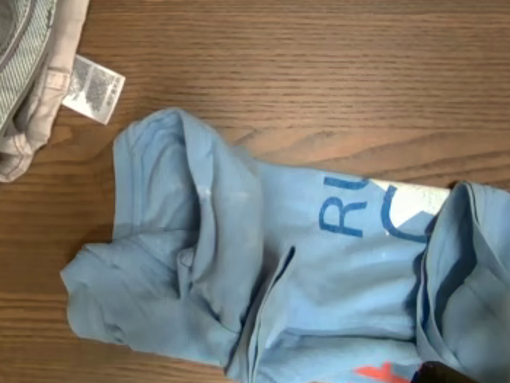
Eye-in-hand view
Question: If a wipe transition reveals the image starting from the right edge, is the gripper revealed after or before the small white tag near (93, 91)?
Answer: before

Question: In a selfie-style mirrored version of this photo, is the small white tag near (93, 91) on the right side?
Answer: yes

